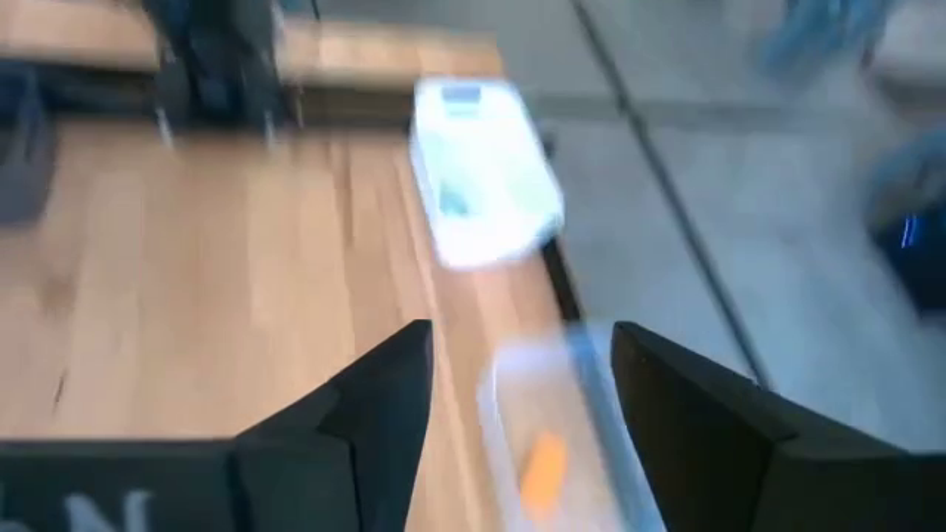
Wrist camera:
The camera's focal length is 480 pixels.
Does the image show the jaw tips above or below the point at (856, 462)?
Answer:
Above
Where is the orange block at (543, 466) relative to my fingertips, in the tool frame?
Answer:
Right 2.3 inches, down 11.4 inches and forward 10.7 inches
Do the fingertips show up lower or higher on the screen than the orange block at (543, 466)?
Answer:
Higher
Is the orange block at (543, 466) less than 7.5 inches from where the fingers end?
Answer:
No
